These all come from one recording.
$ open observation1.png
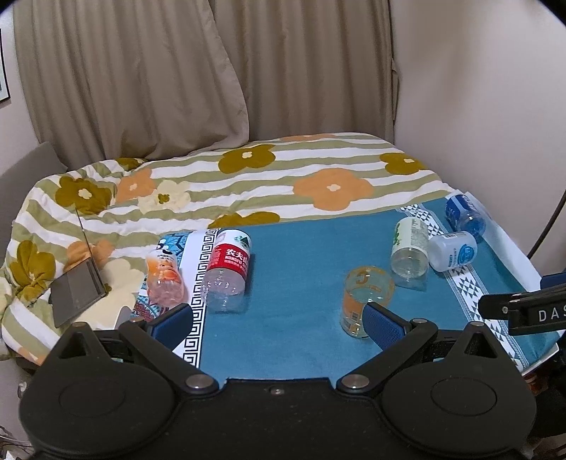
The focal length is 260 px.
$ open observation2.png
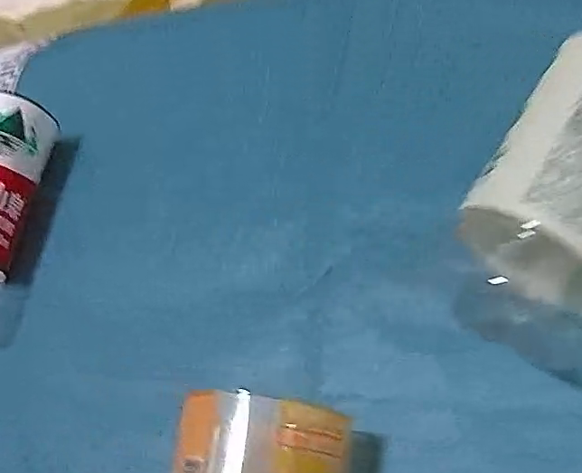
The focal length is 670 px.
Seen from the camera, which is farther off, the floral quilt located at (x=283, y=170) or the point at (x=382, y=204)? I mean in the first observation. The floral quilt located at (x=283, y=170)
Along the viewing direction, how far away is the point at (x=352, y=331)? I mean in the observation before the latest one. 12.4 inches
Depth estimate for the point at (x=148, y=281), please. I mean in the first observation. 14.1 inches
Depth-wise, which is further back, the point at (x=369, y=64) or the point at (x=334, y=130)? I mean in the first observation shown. The point at (x=334, y=130)
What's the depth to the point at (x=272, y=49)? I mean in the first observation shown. 43.6 inches
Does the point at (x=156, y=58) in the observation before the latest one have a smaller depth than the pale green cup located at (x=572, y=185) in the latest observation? No
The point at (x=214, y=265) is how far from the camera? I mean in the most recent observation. 11.7 inches
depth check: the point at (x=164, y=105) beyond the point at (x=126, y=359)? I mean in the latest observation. Yes
